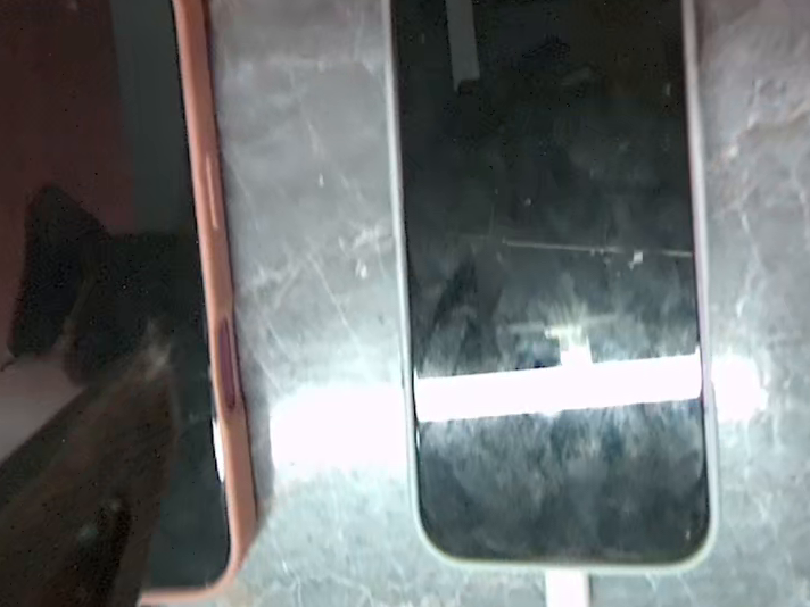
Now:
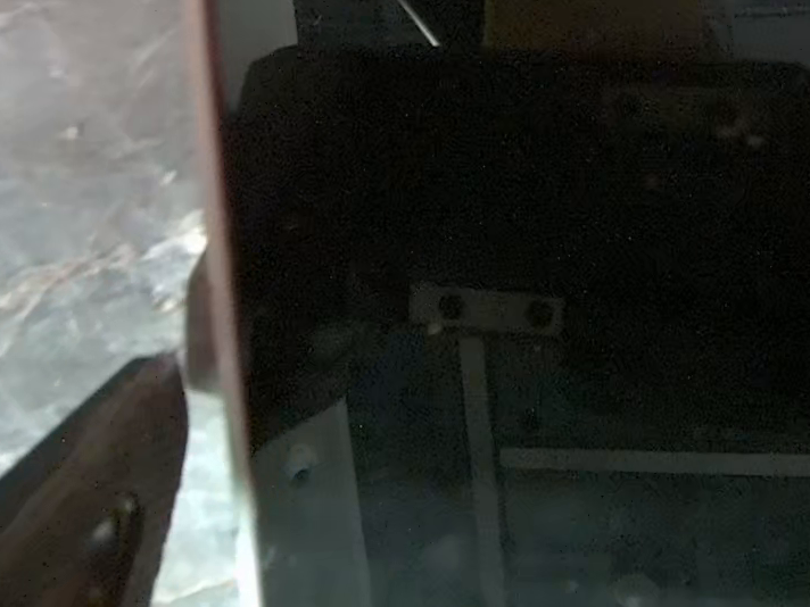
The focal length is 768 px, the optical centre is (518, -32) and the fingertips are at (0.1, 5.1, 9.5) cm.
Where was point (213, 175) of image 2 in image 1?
[392, 190]
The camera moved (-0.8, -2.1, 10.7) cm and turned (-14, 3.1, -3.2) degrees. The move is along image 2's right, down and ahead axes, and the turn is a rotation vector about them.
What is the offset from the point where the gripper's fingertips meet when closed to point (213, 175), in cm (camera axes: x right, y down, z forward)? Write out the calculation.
Match in image 1: (392, 190)
Lens distortion: small, but non-square pixels can throw off triangulation
Depth ~ 8.9 cm
Right of the camera ~ -3.6 cm
Down from the camera ~ 2.2 cm
From the fingertips = (right, down, depth) - fingertips = (-3.6, 2.2, 8.9) - (0.1, 5.1, 9.5) = (-3.7, -2.9, -0.6) cm
Is that point where the fingertips would close? no
